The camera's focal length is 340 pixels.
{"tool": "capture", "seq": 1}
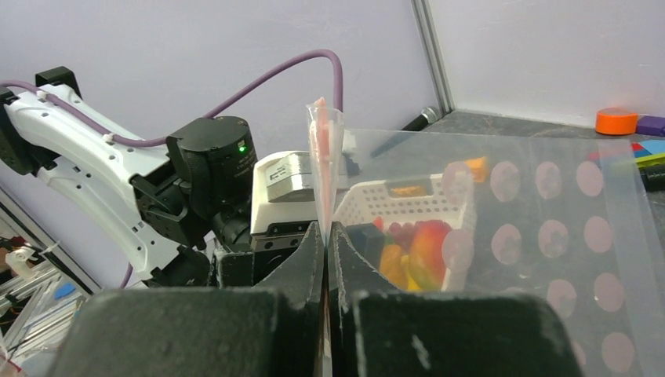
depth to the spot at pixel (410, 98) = 37.4 inches
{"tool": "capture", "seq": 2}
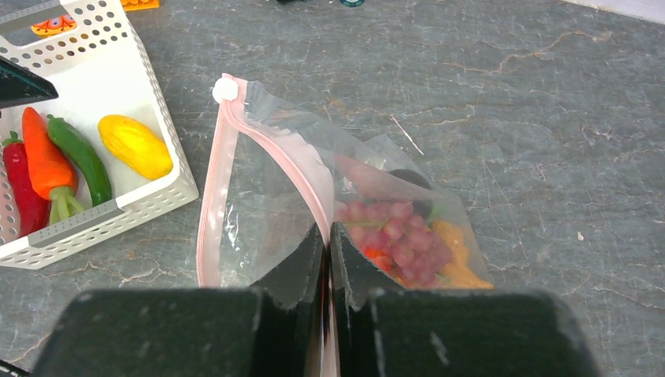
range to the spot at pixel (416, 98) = 17.9 inches
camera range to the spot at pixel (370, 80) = 18.3 inches
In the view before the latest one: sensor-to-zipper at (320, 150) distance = 5.0 inches
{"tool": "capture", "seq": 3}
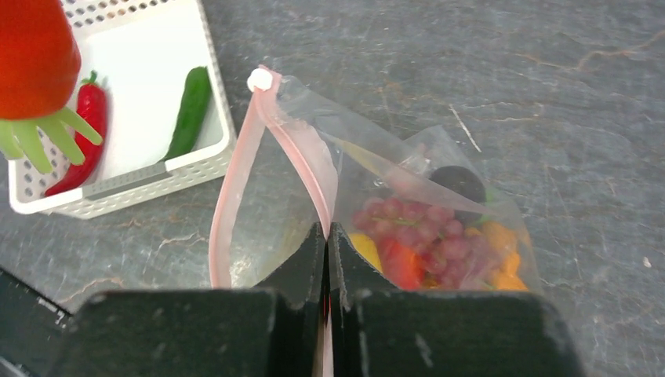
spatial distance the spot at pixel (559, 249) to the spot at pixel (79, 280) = 20.3 inches
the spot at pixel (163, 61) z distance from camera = 17.6 inches
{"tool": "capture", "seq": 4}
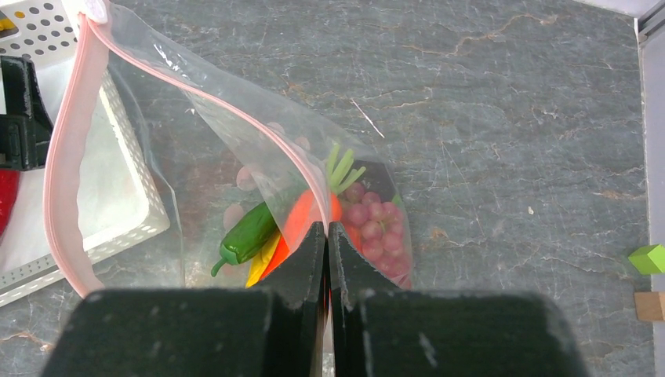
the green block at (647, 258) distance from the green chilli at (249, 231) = 17.4 inches
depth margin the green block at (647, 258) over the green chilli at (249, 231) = 4.3 inches
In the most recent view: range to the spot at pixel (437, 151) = 16.9 inches
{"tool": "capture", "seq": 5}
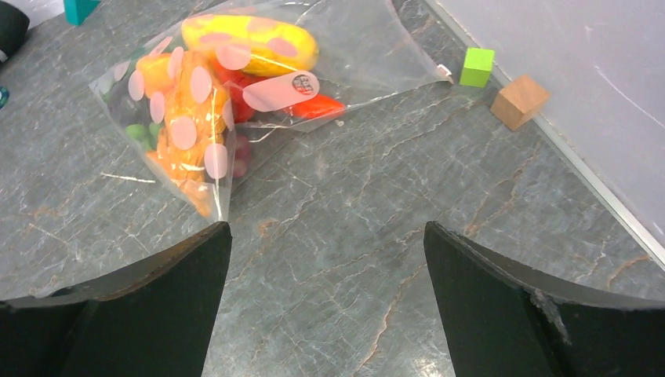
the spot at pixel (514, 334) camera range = 3.0 inches
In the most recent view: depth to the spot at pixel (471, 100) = 12.8 inches
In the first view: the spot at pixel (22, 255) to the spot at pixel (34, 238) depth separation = 14.0 inches
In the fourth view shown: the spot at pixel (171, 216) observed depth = 14.9 inches
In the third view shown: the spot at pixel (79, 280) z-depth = 14.4 inches
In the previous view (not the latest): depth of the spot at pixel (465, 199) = 16.2 inches
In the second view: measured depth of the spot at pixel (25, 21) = 16.4 inches
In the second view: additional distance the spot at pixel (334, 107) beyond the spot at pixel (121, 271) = 3.0 inches
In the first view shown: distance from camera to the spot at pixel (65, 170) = 16.6 inches
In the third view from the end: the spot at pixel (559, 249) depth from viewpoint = 14.0 inches
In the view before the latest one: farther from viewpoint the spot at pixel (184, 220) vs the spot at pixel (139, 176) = the spot at pixel (184, 220)
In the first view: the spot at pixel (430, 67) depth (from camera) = 36.7 inches
